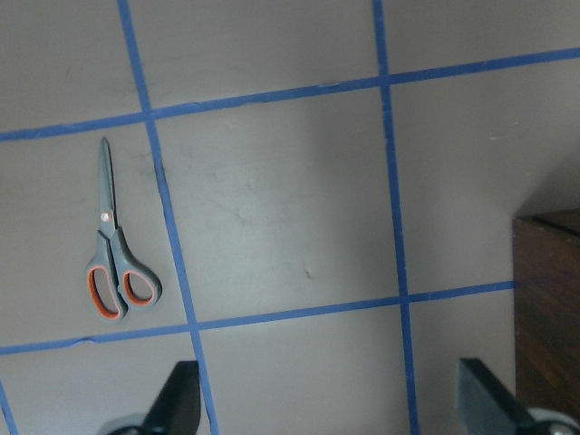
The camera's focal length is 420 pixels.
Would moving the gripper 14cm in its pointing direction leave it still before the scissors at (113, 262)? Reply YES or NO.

YES

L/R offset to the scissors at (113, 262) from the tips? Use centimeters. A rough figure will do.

left by 21cm

